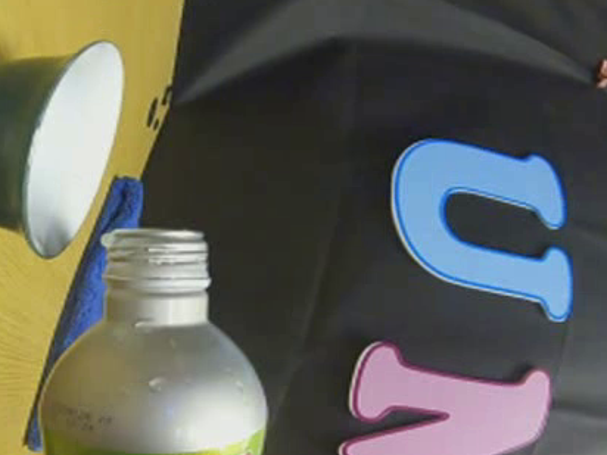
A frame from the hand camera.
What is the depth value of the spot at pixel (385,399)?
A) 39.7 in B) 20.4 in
B
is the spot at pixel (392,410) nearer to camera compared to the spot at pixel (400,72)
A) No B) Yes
B
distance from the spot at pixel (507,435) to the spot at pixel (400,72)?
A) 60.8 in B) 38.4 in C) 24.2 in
C
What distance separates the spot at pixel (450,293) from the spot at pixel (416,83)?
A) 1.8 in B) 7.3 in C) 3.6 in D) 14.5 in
D
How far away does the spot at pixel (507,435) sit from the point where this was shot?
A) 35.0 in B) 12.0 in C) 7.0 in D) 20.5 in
D
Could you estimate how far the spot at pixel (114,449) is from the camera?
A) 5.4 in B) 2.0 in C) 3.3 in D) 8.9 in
C
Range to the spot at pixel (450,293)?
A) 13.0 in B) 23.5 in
B
